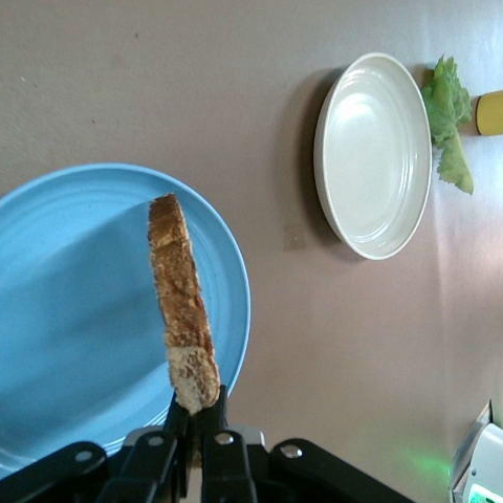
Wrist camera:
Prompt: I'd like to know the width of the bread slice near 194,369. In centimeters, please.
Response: 1.5 cm

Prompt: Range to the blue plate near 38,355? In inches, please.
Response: 8.7 in

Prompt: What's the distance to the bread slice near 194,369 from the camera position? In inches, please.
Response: 5.4 in

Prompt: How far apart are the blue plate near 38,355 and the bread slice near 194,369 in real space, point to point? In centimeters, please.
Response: 12.7 cm

